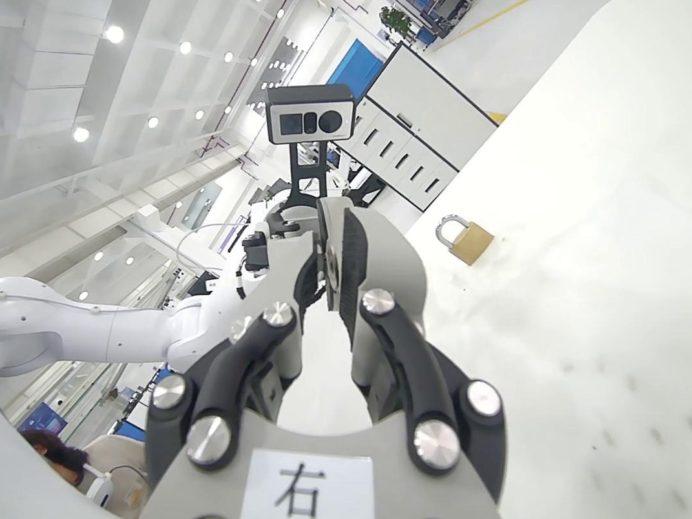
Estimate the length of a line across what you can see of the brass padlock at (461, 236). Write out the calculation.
True size ≈ 4.0 cm
Opposite edges: (451, 252), (472, 222)
Size in the image = √((472 − 451)² + (252 − 222)²) = 37 px
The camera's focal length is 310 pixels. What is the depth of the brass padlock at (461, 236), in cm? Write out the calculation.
Depth = focal length × true size / size in the image = 310 × 4.0 / 37 = 33.5 cm
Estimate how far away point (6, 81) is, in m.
2.290
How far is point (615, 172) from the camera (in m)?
0.242
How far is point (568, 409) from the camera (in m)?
0.175
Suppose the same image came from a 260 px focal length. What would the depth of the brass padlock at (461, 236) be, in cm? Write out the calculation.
Depth = focal length × true size / size in the image = 260 × 4.0 / 37 = 28.1 cm
